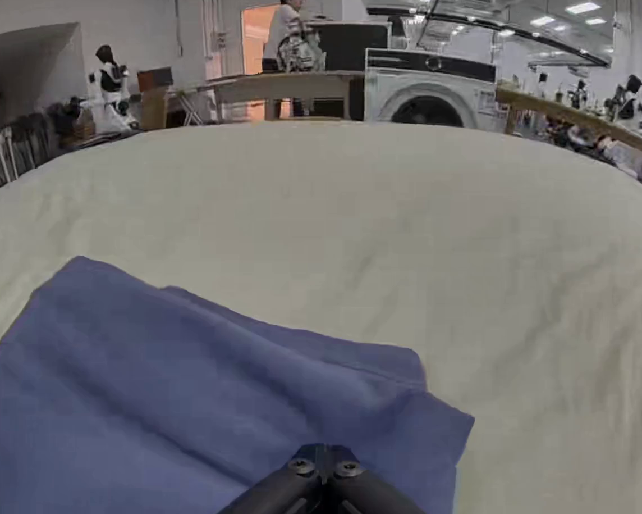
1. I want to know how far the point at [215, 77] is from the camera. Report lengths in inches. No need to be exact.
216
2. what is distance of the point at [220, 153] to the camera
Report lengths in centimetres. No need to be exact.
56
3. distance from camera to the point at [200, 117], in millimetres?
4535
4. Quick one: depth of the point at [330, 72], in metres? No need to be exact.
1.41
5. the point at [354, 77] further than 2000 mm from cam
no
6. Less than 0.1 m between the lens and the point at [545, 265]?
no
